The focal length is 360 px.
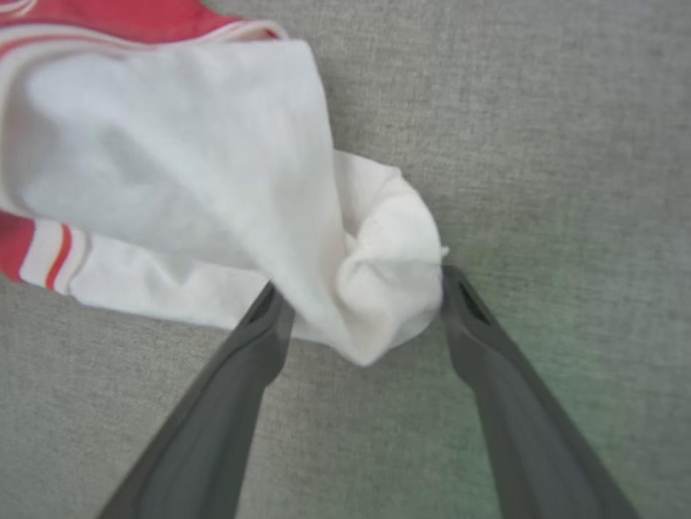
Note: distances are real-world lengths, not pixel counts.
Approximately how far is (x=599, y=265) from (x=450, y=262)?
0.04 metres

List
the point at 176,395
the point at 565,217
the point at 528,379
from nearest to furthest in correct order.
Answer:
the point at 528,379, the point at 565,217, the point at 176,395

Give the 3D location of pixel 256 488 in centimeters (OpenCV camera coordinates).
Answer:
(-2.8, 7.2, 11.2)

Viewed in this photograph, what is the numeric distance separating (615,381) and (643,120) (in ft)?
0.23

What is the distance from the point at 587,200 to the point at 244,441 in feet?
0.33

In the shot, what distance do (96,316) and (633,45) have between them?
0.18 metres

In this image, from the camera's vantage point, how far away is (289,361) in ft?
0.35

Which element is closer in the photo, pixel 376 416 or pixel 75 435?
pixel 376 416

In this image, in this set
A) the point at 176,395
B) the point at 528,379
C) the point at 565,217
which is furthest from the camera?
the point at 176,395

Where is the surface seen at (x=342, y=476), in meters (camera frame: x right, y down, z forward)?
(-0.001, 0.065, 0.105)

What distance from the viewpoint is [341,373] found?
10.3 centimetres

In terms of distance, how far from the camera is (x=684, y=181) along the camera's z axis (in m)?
0.08

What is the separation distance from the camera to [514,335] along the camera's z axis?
93 millimetres

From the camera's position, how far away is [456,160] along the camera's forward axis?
0.310ft

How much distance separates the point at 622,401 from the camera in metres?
0.09

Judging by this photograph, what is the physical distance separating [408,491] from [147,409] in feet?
0.29

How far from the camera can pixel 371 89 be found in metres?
0.10

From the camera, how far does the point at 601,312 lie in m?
0.09

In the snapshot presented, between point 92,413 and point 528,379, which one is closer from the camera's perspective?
point 528,379

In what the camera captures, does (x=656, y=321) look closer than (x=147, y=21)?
Yes

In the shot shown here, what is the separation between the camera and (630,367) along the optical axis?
0.09 m

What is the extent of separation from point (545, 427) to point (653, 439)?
0.06 meters

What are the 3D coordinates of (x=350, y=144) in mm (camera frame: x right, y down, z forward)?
(1, -33, 100)
